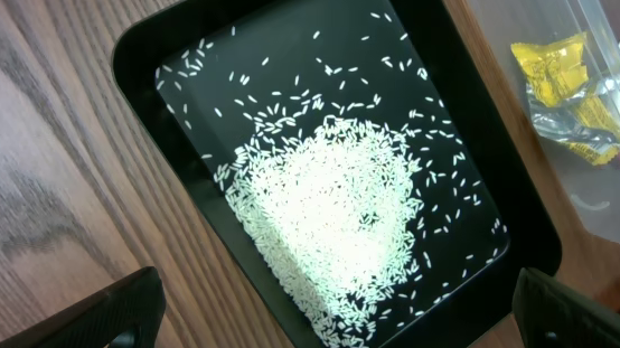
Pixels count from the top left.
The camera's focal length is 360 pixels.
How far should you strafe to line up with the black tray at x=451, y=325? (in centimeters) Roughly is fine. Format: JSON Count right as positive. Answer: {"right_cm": 8}
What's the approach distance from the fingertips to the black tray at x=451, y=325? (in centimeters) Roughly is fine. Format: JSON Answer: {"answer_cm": 11}
